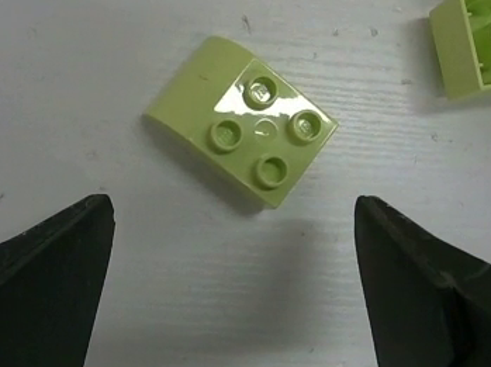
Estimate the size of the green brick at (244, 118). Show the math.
True size ≈ 4.7 cm
Edge pixels: (180, 71), (309, 165)
Size in the image = √((309 - 180)² + (165 - 71)²) = 160 px
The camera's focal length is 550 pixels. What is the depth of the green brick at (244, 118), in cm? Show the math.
Distance from the camera = focal length · true size / size in the image = 550 · 4.7 / 160 = 16.2 cm
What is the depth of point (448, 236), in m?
0.181
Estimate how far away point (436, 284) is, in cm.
8.6
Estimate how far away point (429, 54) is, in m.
0.187
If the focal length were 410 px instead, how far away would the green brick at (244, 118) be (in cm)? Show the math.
Distance from the camera = focal length · true size / size in the image = 410 · 4.7 / 160 = 12.0 cm
